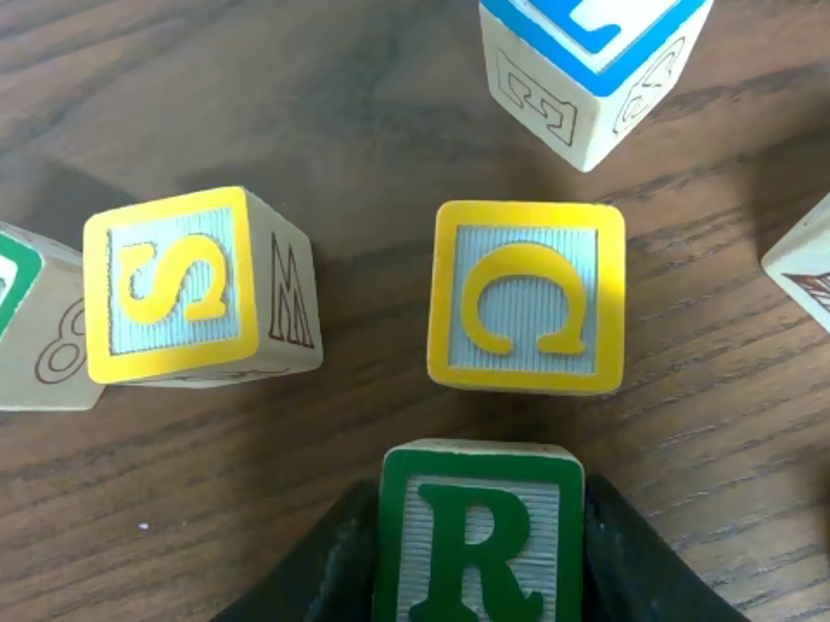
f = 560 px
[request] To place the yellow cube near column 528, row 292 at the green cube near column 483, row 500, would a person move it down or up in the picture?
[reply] down
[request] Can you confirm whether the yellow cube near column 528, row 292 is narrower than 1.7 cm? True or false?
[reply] False
